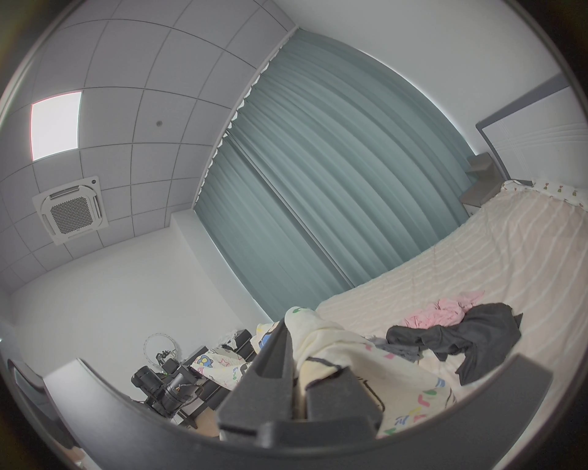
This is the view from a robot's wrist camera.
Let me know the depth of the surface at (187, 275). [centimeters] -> ~233.7 centimeters
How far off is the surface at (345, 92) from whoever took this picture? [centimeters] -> ~107.9 centimeters
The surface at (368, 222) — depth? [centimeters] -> ~135.2 centimeters
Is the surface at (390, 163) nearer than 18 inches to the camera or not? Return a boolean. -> False
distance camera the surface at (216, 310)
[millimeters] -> ~2306 millimeters
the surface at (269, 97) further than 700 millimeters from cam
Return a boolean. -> True
